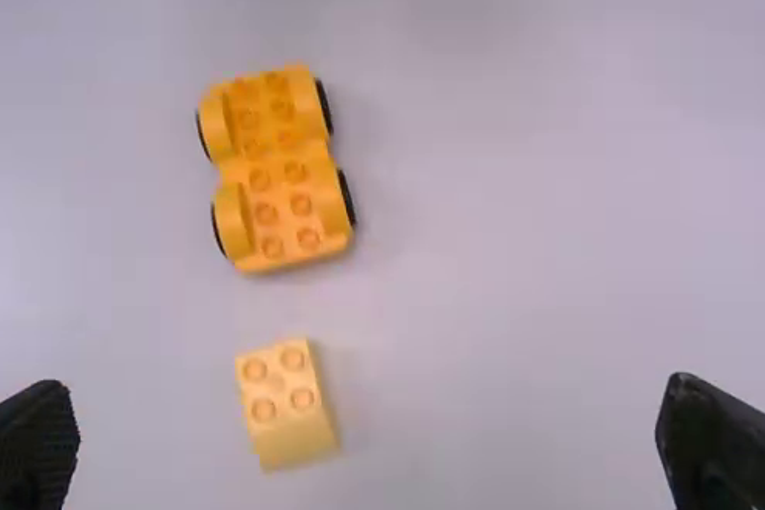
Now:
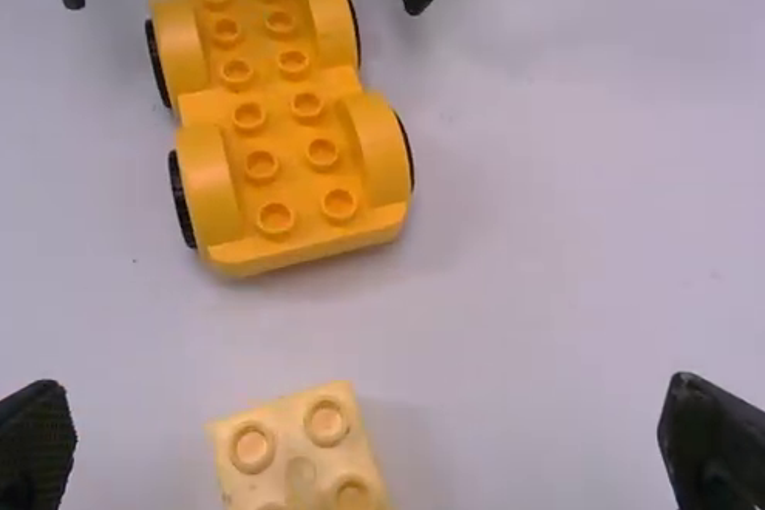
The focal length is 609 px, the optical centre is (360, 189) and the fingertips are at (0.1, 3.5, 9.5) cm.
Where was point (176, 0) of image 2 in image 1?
[213, 97]
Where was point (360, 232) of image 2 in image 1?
[321, 252]
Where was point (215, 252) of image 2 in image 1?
[238, 263]
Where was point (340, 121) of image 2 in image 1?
[310, 181]
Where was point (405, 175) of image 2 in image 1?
[344, 222]
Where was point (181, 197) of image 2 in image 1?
[217, 232]
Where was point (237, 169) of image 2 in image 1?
[249, 214]
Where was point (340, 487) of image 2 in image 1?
[298, 392]
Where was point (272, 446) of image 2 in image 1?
[264, 369]
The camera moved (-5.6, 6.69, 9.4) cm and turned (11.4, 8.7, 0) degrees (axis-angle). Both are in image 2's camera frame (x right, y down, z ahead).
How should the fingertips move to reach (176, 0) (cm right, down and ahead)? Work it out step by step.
Same point in image 1: (213, 97)
Lens distortion: small
With the camera's turn undone = (213, 97) rotated by (-11.4, -8.7, 0) degrees = (112, 218)
Parallax in y = 218 - 0 = 218 px
Pixels from centre = 218 - 189 = 29 px
Depth = (focal length * move down - pixels from centre * move ahead) / parallax = (609 * 6.69 - 29 * 9.4) / 218 = (4074.21 - 272.6) / 218 = 3801.61 / 218 = 17.4 cm
Right of the camera = (x - centre x) * depth / focal length = (176 - 360) * 17.4 / 609 = -5.3 cm
Down from the camera = (y - centre y) * depth / focal length = (0 - 189) * 17.4 / 609 = -5.4 cm
Offset = (right, down, depth) - fingertips = (-5.3, -5.4, 17.4) - (0.1, 3.5, 9.5) = (-5.4, -8.9, 7.9) cm
Between the fingers? no
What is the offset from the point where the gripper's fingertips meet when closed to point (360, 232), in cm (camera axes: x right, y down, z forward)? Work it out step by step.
Same point in image 1: (321, 252)
Lens distortion: small
With the camera's turn undone = (321, 252) rotated by (-11.4, -8.7, 0) degrees = (222, 382)
Parallax in y = 382 - 232 = 150 px
Pixels from centre = 382 - 189 = 193 px
Depth = (focal length * move down - pixels from centre * move ahead) / parallax = (609 * 6.69 - 193 * 9.4) / 150 = (4074.21 - 1814.2) / 150 = 2260.01 / 150 = 15.1 cm
Right of the camera = (x - centre x) * depth / focal length = (360 - 360) * 15.1 / 609 = 0.0 cm
Down from the camera = (y - centre y) * depth / focal length = (232 - 189) * 15.1 / 609 = 1.1 cm
Offset = (right, down, depth) - fingertips = (0.0, 1.1, 15.1) - (0.1, 3.5, 9.5) = (-0.1, -2.4, 5.6) cm
Between the fingers? no
